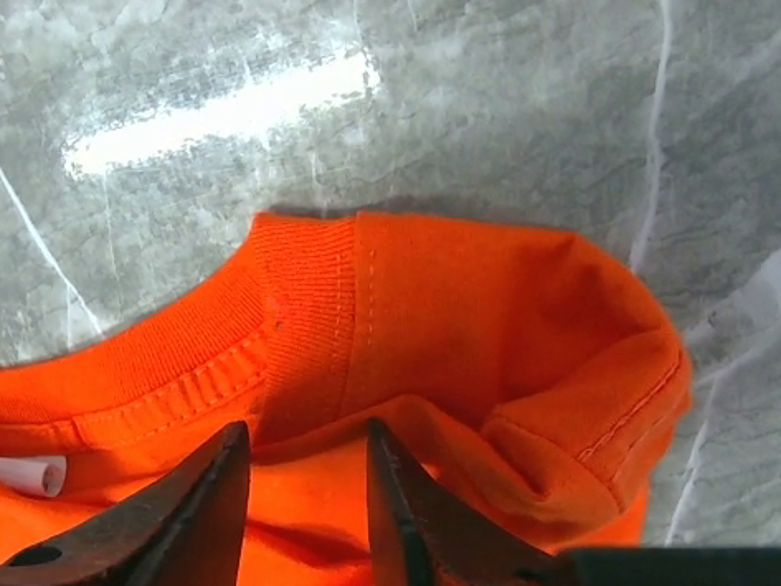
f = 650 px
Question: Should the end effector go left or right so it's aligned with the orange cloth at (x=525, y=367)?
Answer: Right

